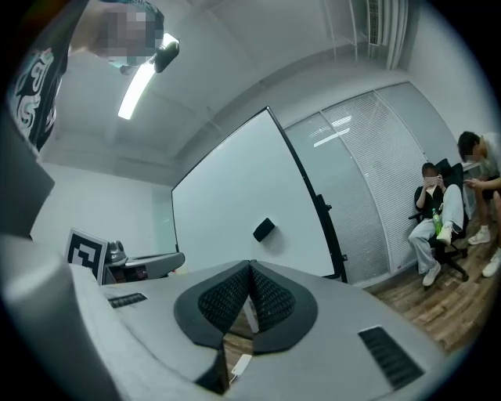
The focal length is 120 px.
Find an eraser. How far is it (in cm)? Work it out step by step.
Position in the image: (264, 229)
Edge pixels: (255, 238), (272, 221)
Span in pixels = √((272 - 255)² + (238 - 221)²) = 24 px
Actual span ≈ 10.6 cm
Distance from the camera = focal length × actual span / span in pixels = 120 × 10.6 / 24 = 53.0 cm
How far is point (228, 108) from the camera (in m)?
2.032
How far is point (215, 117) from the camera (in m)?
2.119
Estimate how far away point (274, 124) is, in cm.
54.9
